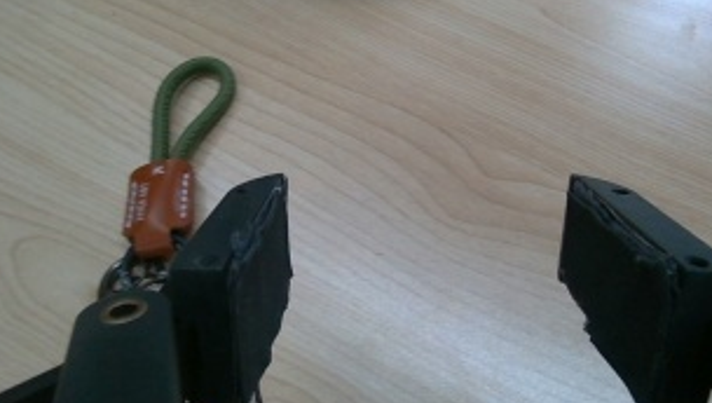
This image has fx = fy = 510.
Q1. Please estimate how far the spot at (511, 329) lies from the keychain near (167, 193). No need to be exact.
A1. 138mm

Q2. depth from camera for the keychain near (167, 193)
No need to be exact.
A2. 200mm

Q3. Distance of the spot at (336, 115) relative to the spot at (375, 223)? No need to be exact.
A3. 58mm

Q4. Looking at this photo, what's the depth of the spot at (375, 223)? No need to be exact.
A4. 202mm

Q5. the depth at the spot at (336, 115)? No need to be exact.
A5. 231mm

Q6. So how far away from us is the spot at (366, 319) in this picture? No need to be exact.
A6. 183mm

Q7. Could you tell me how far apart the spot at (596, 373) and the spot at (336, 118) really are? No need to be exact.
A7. 145mm

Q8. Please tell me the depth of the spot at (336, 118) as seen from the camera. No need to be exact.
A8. 230mm

